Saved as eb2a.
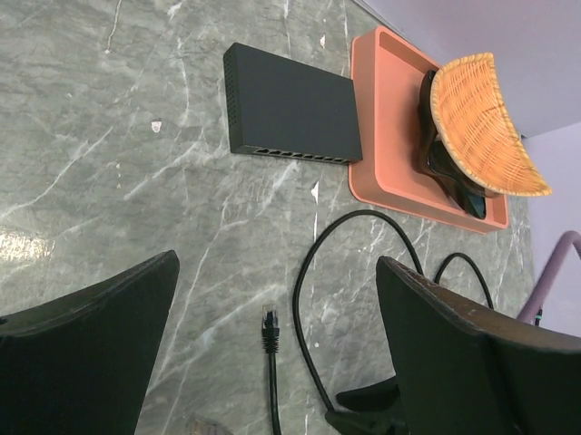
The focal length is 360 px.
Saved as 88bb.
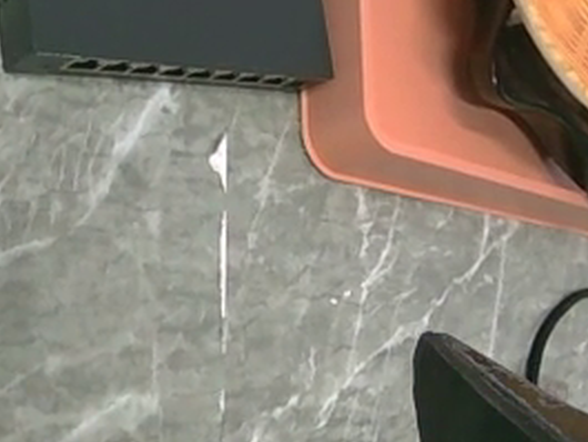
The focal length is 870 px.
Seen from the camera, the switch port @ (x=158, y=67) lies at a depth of thirty-five centimetres.
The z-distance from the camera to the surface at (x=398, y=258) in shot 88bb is forty-six centimetres.
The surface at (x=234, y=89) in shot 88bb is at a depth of forty centimetres.
